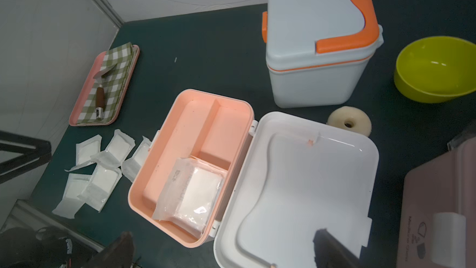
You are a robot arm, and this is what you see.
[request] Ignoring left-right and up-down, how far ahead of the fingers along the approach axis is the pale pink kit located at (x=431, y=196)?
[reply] 0.103 m more.
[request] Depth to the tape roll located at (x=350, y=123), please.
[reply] I'd estimate 0.340 m.
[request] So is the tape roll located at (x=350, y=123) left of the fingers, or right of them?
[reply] Right, no doubt.
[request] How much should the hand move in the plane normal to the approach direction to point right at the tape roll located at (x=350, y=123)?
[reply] Move 0.241 m right and 0.039 m down.
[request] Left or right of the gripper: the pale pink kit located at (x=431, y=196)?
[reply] Looks like right.
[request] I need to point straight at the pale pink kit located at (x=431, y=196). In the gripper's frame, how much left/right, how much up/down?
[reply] Shift 0.247 m right and 0.064 m down.
